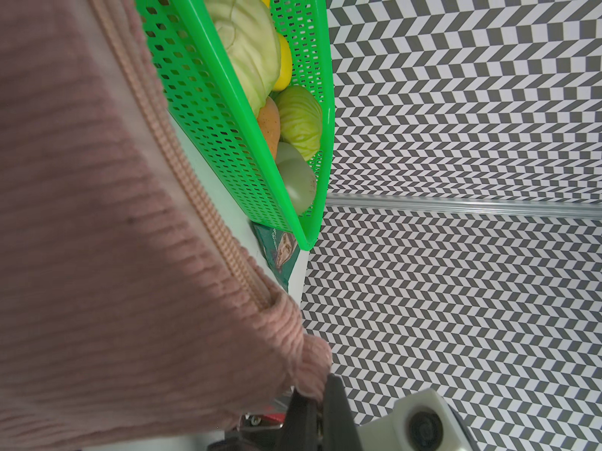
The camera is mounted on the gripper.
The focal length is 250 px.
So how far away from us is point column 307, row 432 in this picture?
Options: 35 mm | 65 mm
65 mm
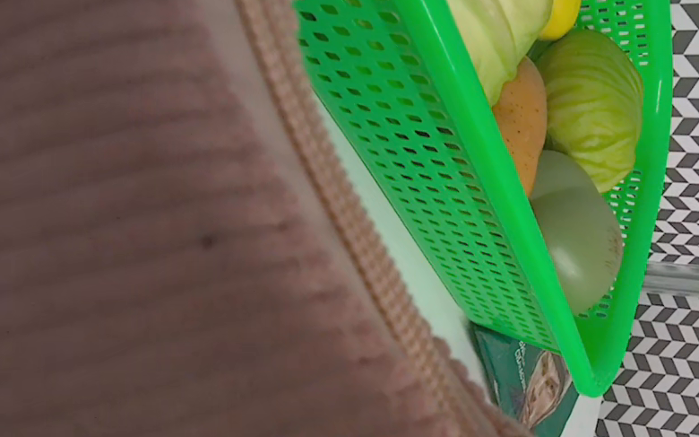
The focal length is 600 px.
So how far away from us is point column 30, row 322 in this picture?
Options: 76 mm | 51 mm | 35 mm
76 mm
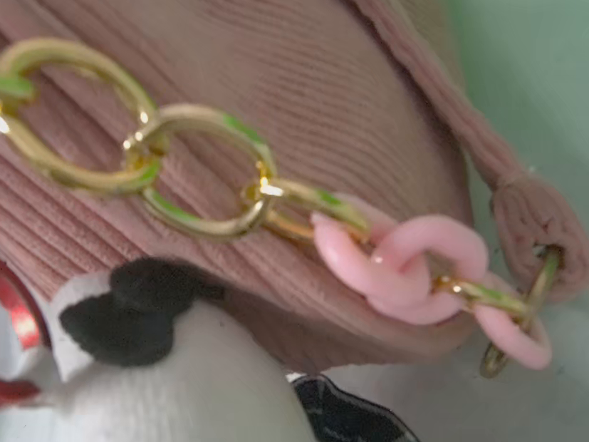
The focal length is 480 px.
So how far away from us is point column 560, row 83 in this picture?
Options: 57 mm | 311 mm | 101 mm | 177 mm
177 mm
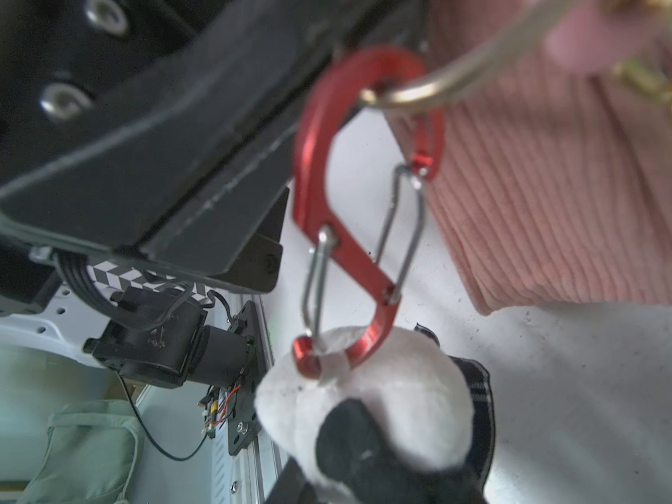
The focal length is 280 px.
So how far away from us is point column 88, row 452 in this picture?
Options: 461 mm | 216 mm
461 mm
